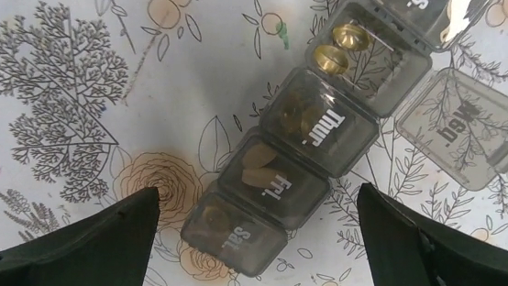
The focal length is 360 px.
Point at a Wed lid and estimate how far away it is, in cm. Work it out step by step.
Pixel: (466, 126)
Endpoints: (437, 163), (497, 92)
Size in the image = sqrt((497 - 437)^2 + (163 - 92)^2) = 93 px
Actual size ≈ 3.8 cm
Distance from the camera = focal length * actual size / size in the image = 360 * 3.8 / 93 = 14.7 cm
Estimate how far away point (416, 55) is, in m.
0.124
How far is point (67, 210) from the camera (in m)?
0.169
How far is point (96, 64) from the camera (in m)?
0.145
